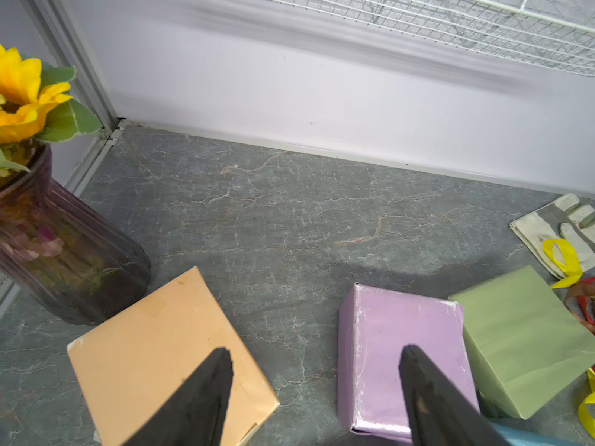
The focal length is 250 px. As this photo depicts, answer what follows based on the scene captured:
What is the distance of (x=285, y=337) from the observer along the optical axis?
1.096ft

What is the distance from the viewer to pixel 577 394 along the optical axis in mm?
340

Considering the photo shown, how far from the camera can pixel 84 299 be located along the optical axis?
10.70 inches

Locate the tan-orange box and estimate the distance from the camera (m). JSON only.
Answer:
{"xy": [159, 355], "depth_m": 0.255}

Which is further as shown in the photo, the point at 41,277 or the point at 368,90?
the point at 368,90

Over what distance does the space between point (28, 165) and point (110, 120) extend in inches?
15.09

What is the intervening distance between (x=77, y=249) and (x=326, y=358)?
0.961ft

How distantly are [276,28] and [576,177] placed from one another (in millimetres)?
757

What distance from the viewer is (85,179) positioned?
1.383 ft

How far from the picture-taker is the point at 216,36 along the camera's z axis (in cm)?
39.7

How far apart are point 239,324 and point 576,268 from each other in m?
0.600

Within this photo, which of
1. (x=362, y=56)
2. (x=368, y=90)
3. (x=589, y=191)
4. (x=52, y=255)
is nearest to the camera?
(x=52, y=255)

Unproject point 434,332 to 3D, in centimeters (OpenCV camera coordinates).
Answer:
(15.7, 11.7, 27.9)

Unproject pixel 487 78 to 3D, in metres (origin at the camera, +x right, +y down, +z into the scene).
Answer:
(0.333, -0.236, 0.417)

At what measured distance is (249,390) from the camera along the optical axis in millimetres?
247

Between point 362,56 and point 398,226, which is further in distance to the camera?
point 398,226

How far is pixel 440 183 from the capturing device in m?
0.530

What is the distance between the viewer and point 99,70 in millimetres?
452
